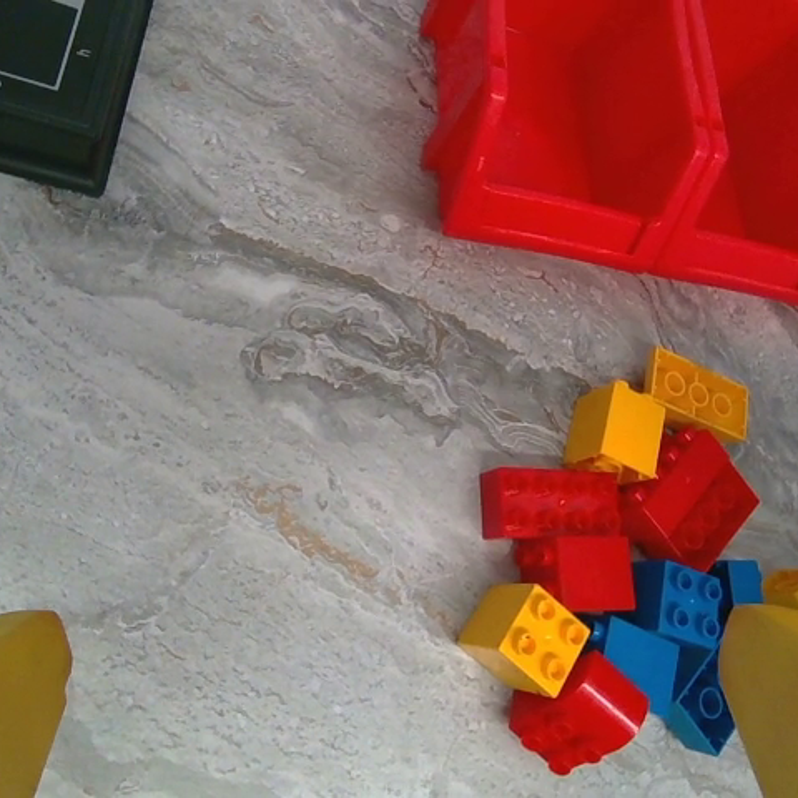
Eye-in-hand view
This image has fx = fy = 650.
- If you stood in front of the camera looking at it, would the red lego @ (597,714) be on your right?
a: yes
b: no
- b
- If only the right half of the picture were kept, would the blue lego @ (679,599) be cropped out?
a: no
b: yes
- a
- Suppose someone pokes the red lego @ (597,714) so it slides right in the picture; does it go toward the centre or away from the centre of the frame?
a: toward the centre
b: away from the centre
- b
